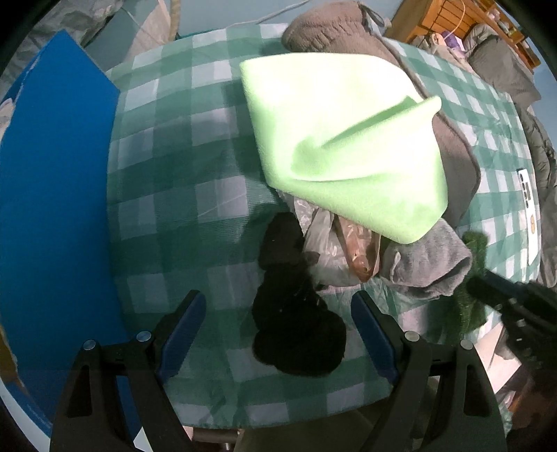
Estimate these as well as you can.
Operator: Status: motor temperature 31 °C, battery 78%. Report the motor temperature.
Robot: 31 °C
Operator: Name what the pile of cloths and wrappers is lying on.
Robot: A checked tablecloth
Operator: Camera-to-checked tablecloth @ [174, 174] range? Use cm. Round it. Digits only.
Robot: 14
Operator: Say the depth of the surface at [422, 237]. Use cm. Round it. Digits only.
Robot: 10
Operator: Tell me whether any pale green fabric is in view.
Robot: Yes, a piece of pale green fabric is in view.
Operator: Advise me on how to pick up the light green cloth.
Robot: Pinch a loose edge of it and lift slowly so it doesn't drag the items beneath it along.
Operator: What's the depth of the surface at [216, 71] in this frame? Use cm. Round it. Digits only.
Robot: 14
